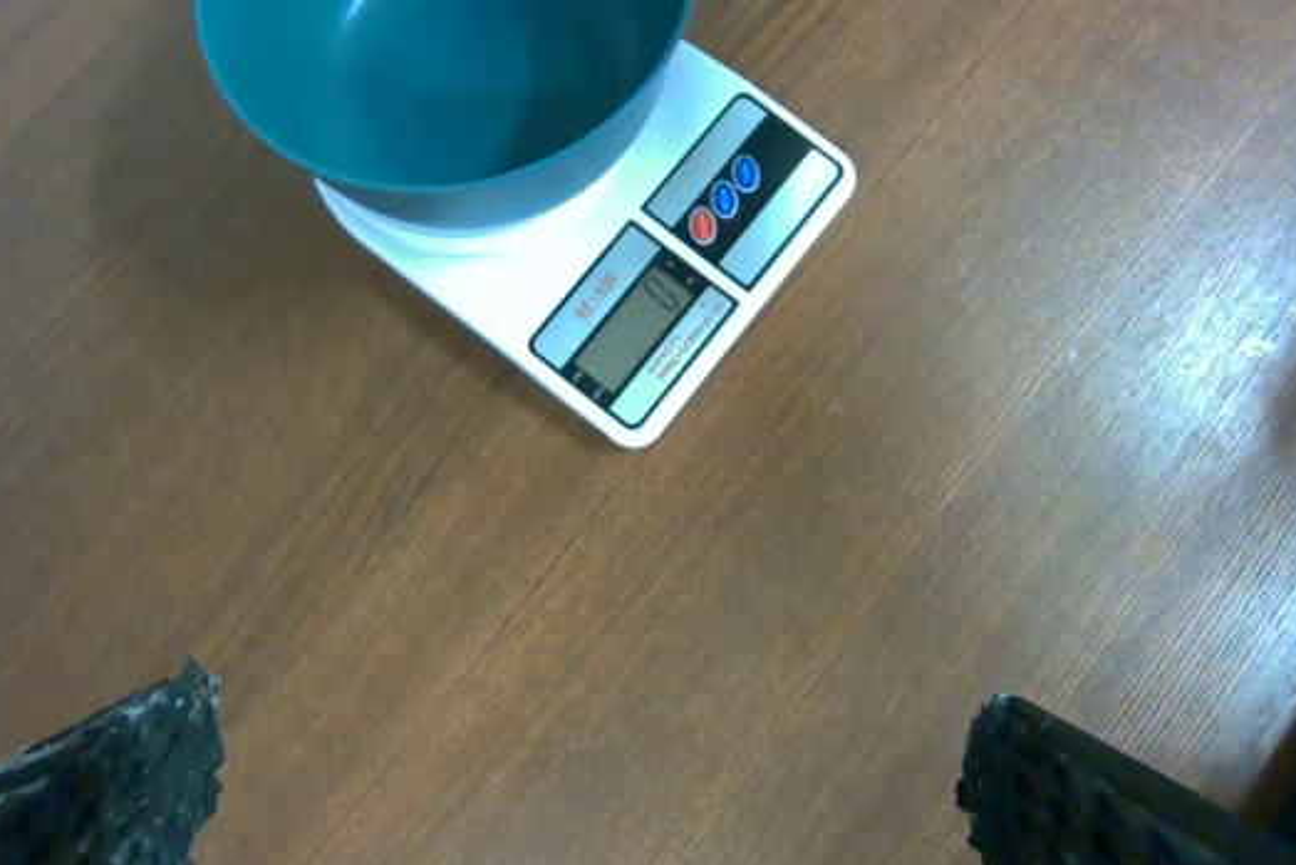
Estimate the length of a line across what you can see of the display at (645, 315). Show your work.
Real span: about 5.2 cm
Edges: (594, 378), (676, 278)
Span in the image = sqrt((676 - 594)^2 + (378 - 278)^2) = 129 px
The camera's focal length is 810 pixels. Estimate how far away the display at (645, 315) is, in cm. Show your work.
Distance = focal length * real span / span in the image = 810 * 5.2 / 129 = 32.7 cm
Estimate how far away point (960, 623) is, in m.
0.305
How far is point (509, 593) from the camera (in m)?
0.320
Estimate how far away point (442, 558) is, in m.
0.325
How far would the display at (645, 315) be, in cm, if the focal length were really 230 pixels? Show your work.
Distance = focal length * real span / span in the image = 230 * 5.2 / 129 = 9.3 cm
